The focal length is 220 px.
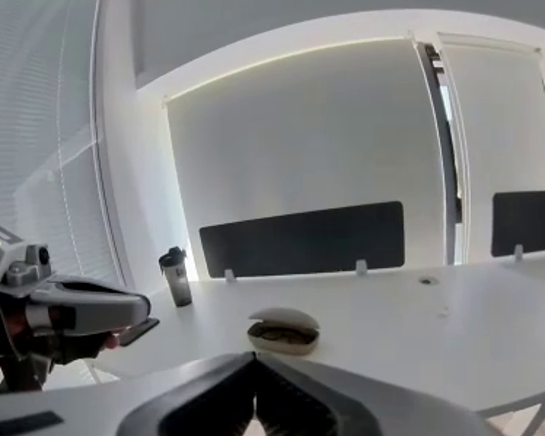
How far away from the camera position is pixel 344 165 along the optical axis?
3.103ft

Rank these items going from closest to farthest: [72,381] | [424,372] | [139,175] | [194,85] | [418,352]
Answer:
[424,372]
[418,352]
[72,381]
[139,175]
[194,85]

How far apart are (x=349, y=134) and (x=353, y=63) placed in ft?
1.138

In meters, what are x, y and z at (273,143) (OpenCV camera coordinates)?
(0.005, -0.346, 1.009)

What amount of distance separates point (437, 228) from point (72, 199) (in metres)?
1.502

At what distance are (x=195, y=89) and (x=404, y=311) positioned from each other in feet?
4.341

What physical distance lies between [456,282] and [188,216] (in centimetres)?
120.9

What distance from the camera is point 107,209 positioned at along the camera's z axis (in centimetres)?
77.2

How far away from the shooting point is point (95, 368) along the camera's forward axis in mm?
453

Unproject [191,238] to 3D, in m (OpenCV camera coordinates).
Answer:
(-0.446, 0.108, 1.159)

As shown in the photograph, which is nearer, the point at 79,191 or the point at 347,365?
the point at 347,365

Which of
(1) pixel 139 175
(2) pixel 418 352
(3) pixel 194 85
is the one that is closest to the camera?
(2) pixel 418 352

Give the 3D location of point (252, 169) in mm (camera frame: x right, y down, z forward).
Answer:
(-92, -230, 1042)

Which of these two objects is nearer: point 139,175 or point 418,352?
point 418,352

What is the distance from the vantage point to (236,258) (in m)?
0.898

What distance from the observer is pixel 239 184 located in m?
1.064

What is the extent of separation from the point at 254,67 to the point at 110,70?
0.696m

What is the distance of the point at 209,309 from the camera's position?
0.672 m

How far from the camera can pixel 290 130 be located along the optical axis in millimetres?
984

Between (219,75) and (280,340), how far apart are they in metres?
1.215

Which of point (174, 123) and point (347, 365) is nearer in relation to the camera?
point (347, 365)

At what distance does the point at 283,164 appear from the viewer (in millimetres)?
1006

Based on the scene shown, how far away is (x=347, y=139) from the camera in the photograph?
0.931 m
